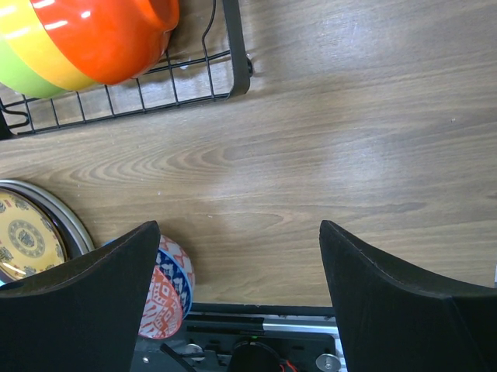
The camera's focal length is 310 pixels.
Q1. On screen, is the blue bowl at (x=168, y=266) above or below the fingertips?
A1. In the picture, the blue bowl at (x=168, y=266) is below the fingertips.

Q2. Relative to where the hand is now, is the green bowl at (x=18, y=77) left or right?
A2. I'd say left.

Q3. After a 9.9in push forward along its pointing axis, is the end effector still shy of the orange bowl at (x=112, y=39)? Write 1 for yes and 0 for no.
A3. 0

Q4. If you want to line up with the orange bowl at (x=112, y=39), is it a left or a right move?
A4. It's left for the orange bowl at (x=112, y=39).

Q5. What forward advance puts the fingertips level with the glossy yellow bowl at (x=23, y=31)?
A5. Looks like 12.0cm.

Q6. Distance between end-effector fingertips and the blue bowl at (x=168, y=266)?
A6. About 17.6cm.

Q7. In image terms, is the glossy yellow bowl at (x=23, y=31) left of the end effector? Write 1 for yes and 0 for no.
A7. 1

